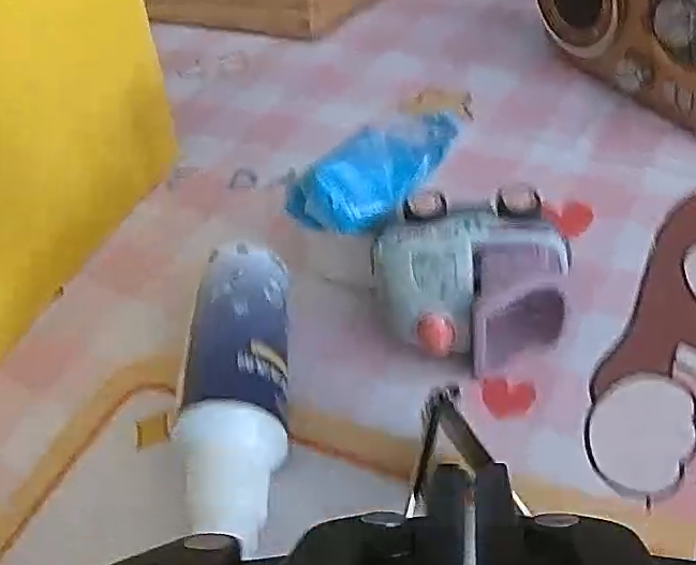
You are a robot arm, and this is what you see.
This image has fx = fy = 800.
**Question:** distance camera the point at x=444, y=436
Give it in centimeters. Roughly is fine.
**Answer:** ~23 cm

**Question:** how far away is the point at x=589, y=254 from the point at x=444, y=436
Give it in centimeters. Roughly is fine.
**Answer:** ~10 cm

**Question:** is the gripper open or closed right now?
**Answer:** the gripper looks closed, with its tips meeting at a point.

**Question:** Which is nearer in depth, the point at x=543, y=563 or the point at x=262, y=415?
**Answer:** the point at x=543, y=563

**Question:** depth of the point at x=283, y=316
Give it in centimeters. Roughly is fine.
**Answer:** ~25 cm

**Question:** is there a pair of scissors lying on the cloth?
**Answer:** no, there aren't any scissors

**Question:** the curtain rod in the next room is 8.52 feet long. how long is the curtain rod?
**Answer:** the curtain rod is 8.52 feet long.

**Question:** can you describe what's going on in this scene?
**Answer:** a gripper is reaching over a pink and white checked surface with cartoon prints and red hearts. in front of it are a toy vehicle in pale green and purple, a crinkly bright blue packet and a dark blue tube with a white cap. there's something yellow on the left, and brown objects sit along the top edge.

